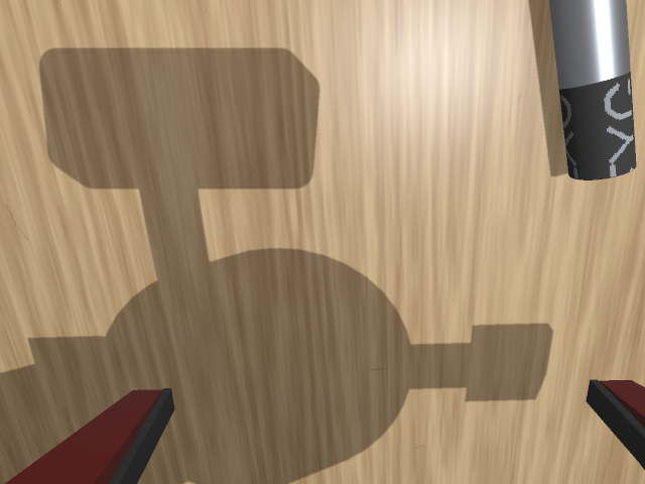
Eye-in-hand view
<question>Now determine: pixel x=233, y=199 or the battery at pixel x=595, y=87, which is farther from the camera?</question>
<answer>Pixel x=233, y=199.</answer>
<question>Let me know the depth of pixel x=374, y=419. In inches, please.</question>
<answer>5.6 inches.</answer>
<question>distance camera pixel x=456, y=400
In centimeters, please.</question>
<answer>13.9 centimeters.</answer>
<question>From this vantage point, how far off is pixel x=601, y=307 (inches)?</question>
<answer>5.0 inches.</answer>
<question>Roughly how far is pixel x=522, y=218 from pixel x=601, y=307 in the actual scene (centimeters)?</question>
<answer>3.9 centimeters.</answer>
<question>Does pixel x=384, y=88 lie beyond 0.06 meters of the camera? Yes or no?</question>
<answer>Yes.</answer>
